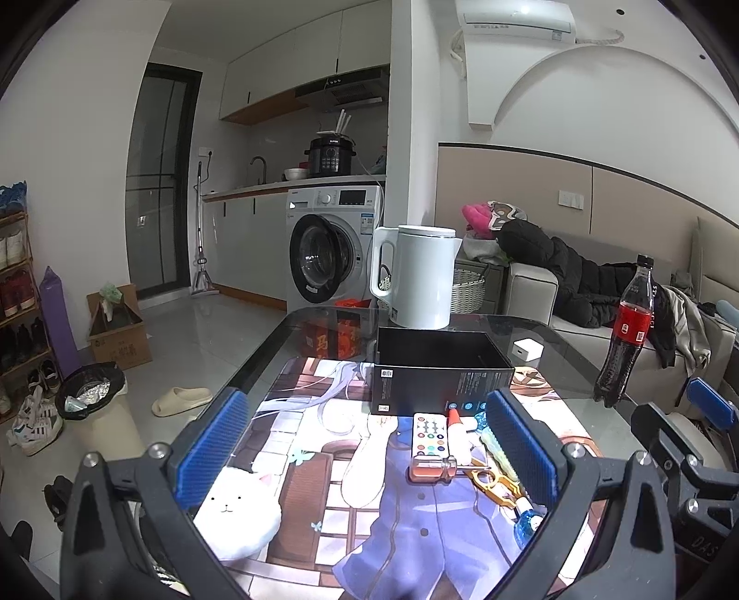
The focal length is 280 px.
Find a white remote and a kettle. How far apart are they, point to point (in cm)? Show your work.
White remote: pixel (429, 428), depth ≈ 30.7 cm
Kettle: pixel (424, 253), depth ≈ 58.1 cm
Difference in the image plane ≈ 26.0 cm
Depth difference = 58.1 - 30.7 = 27.4 cm
Straight-line distance = sqrt(difference in the image plane^2 + depth difference^2) = sqrt(26.0^2 + 27.4^2) = 37.8 cm
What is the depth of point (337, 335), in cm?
58.5
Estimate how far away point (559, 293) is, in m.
0.957
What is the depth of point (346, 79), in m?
1.431
